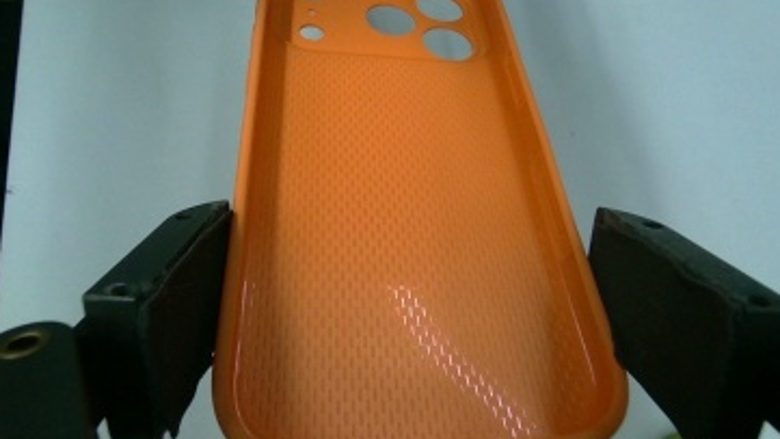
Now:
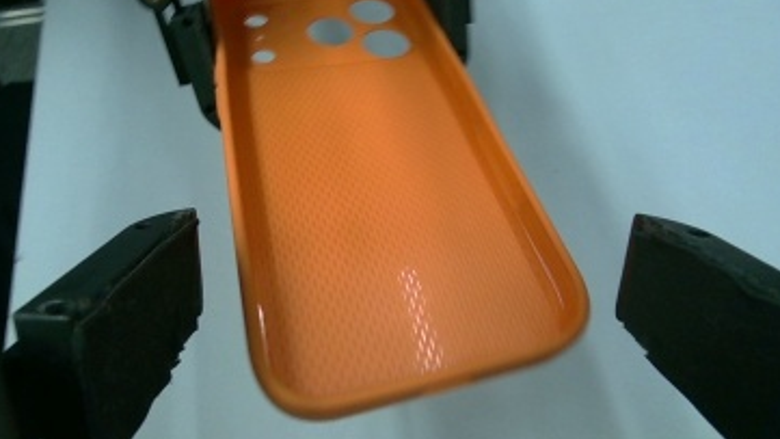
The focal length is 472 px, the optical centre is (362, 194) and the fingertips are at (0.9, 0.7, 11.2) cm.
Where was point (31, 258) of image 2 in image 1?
[21, 192]
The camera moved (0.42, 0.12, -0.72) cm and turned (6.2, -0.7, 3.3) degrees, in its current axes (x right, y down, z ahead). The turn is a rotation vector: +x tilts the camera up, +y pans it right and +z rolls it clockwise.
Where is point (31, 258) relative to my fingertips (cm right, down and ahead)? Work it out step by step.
Same point in image 1: (21, 192)
Lens distortion: small
Corrected for the turn = (21, 192) rotated by (-6.2, 0.7, -3.3) degrees = (29, 263)
Parallax in y = 263 - 258 = 5 px, too small to triangulate
Depth ≈ 21.2 cm
Right of the camera ≈ -15.1 cm
Down from the camera ≈ 2.9 cm
Offset = (right, down, depth) - fingertips = (-15.1, 2.9, 21.2) - (0.9, 0.7, 11.2) = (-16.0, 2.2, 10.0) cm
Would closing now pinch that exact spot? no
